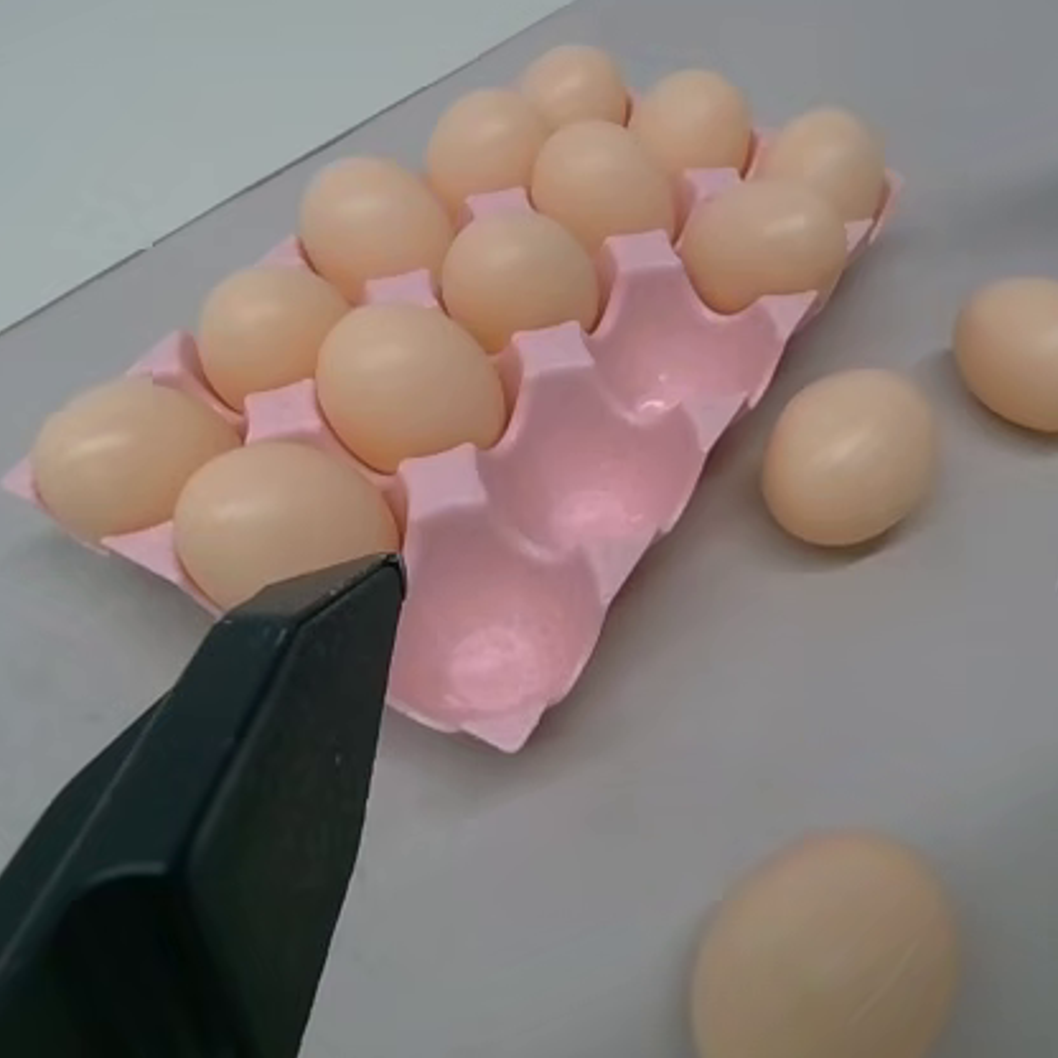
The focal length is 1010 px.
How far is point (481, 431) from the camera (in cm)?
21.9
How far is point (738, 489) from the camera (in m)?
0.239
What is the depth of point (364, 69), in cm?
36.6
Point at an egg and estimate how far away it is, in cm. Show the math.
Location: (825, 977)
Edges: (697, 959), (956, 974)
Apparent size = sqrt((956 - 697)^2 + (974 - 959)^2) = 259 px
Physical size ≈ 3.9 cm
Distance from the camera = focal length * physical size / apparent size = 1010 * 3.9 / 259 = 15.2 cm
